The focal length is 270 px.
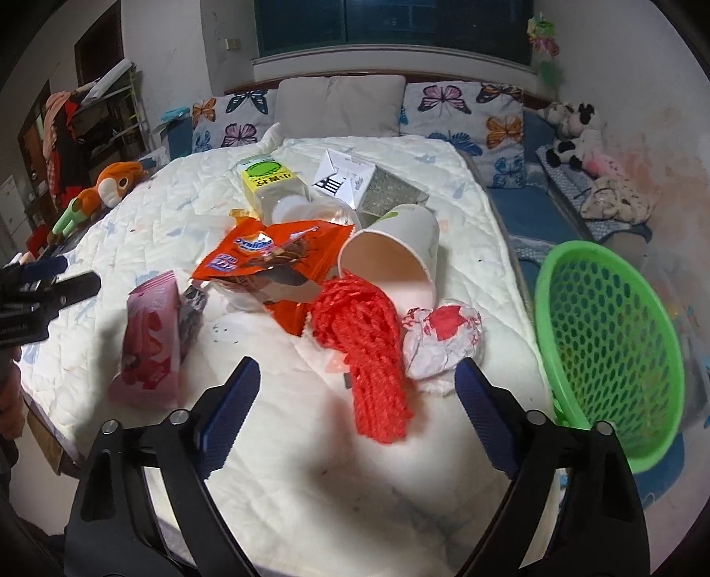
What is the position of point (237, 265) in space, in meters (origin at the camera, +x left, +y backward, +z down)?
(0.087, -0.185, -0.016)

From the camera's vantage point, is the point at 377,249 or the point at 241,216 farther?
the point at 241,216

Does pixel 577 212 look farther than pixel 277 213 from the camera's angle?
Yes

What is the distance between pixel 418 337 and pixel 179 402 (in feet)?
0.581

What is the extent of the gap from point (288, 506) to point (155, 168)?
2.914ft

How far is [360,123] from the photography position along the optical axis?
0.978m

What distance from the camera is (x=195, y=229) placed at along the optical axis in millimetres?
314

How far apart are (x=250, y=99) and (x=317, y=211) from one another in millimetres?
1187

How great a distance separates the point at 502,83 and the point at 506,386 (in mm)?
2029

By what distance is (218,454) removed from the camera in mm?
64

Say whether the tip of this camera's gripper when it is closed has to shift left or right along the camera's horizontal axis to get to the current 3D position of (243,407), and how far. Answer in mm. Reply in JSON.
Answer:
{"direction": "left", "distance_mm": 43}

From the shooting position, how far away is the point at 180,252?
11.19 inches

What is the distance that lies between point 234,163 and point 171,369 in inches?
17.89

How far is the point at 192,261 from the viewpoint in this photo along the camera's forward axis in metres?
0.270

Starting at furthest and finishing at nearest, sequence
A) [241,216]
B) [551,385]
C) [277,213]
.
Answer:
1. [241,216]
2. [277,213]
3. [551,385]

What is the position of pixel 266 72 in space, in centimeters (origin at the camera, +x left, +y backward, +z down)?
(67.2, -147.9, -158.6)

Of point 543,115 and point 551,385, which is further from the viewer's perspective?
point 543,115

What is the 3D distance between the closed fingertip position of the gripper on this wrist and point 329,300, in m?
0.046

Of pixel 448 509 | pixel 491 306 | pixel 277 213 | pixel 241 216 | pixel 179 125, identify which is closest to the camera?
pixel 448 509

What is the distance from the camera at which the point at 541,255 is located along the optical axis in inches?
26.04

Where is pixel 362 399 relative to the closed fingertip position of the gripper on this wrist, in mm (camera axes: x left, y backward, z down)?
(-2, -22, 29)

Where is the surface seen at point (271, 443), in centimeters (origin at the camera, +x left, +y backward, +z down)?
(5.3, -14.4, 9.8)

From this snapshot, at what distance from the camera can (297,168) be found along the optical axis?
0.418m

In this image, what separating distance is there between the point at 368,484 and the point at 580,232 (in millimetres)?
1074

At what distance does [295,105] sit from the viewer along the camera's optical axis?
3.268 ft

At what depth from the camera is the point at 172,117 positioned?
1.154 meters

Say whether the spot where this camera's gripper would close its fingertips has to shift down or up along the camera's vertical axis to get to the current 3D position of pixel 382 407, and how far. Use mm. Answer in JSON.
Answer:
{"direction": "down", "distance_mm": 27}
